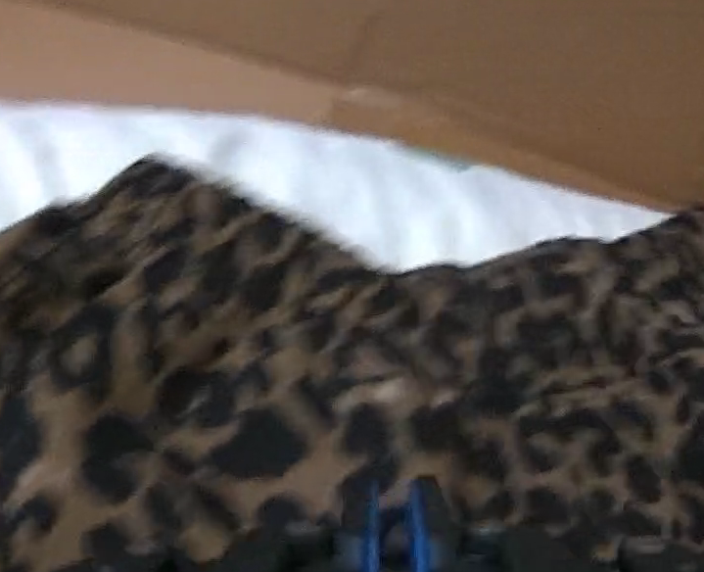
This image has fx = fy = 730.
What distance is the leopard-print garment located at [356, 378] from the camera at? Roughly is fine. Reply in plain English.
Around 0.24 m.
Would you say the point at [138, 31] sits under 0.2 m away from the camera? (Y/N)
N
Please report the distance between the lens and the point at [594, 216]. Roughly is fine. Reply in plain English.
Its depth is about 0.37 m.
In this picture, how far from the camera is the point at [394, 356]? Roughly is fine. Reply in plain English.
0.24 m from the camera.
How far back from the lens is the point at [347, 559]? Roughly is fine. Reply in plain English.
Close to 0.11 m.
